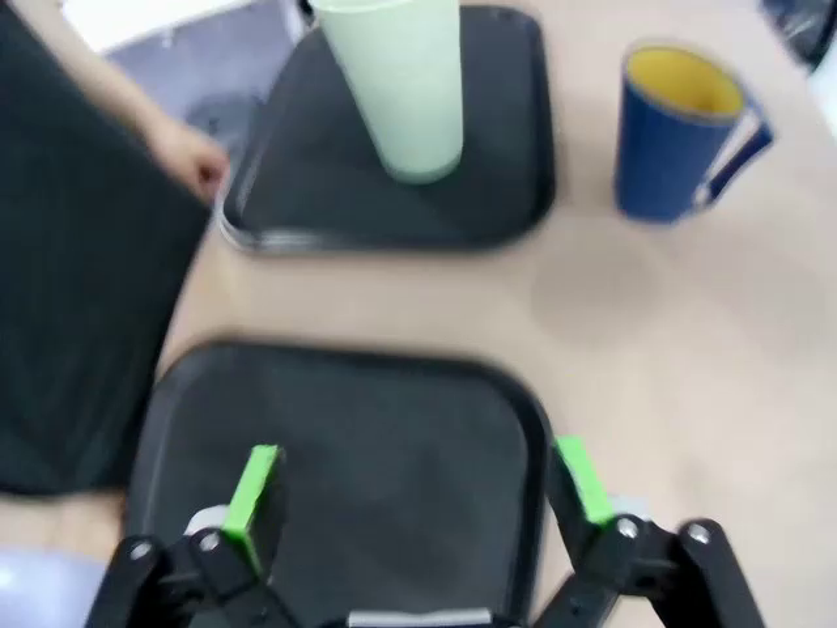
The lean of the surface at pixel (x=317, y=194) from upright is 90 degrees.
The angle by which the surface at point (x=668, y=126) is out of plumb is 11 degrees.
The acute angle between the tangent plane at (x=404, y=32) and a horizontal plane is 90 degrees.
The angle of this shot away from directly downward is 27 degrees.
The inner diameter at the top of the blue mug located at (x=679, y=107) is 7.1 centimetres.
